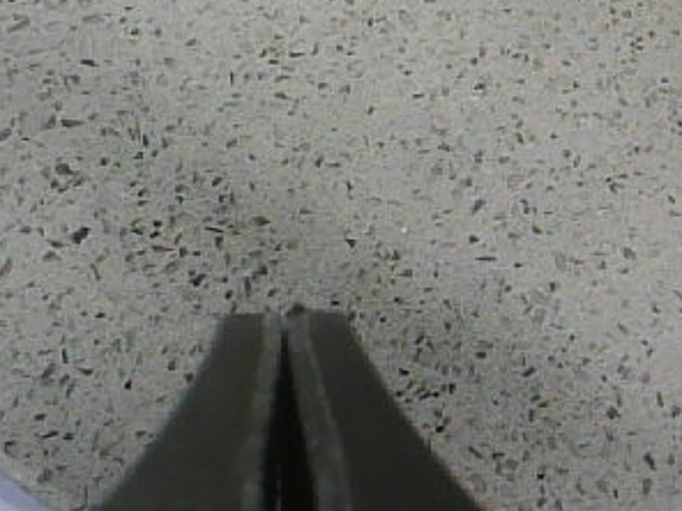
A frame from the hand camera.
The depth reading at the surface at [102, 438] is 21.0 centimeters.
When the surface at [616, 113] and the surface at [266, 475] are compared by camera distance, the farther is the surface at [616, 113].
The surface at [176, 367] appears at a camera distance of 21.7 centimeters.
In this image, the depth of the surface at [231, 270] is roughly 22.6 centimeters.
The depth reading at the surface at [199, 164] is 23.3 centimeters.
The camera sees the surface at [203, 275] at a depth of 22.4 centimeters.
